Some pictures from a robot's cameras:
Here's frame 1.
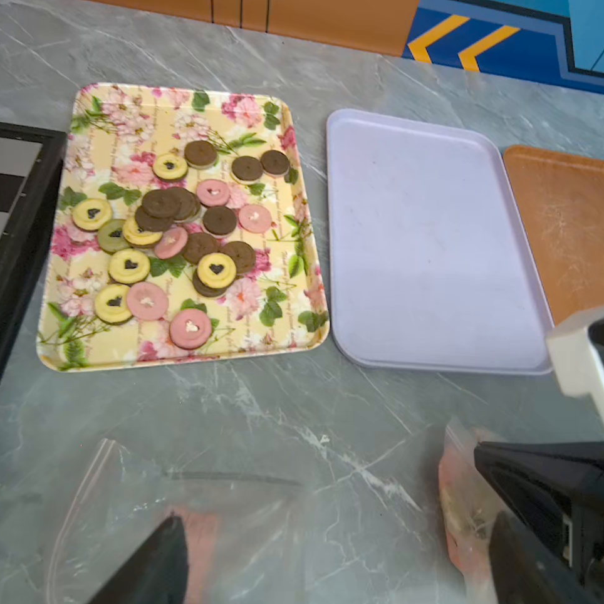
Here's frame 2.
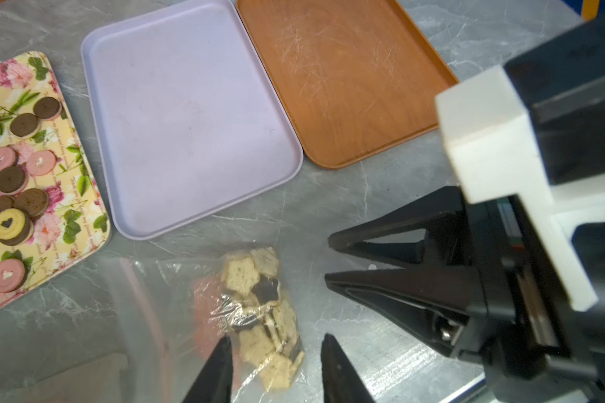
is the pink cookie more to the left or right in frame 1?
left
